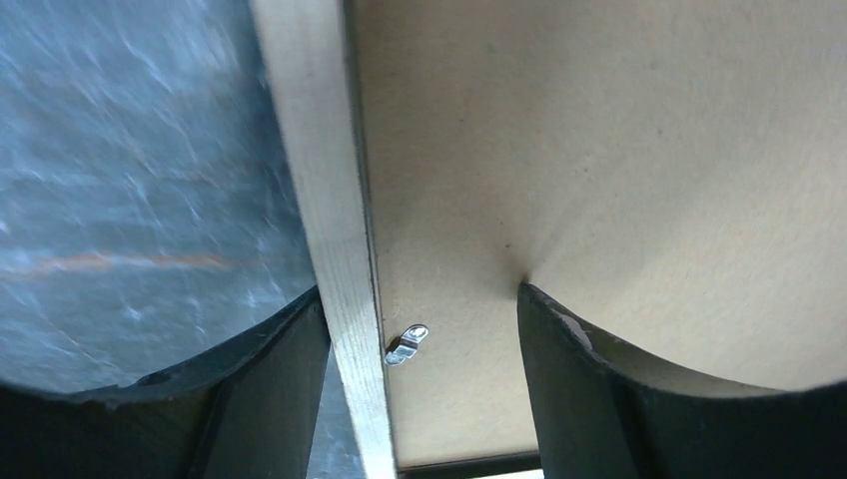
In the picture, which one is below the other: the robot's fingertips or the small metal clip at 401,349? the small metal clip at 401,349
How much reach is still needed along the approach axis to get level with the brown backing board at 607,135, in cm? ~1.5 centimeters
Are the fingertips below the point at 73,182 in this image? yes
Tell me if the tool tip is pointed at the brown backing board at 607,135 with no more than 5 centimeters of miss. no
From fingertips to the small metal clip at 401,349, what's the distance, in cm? ~3.2 centimeters
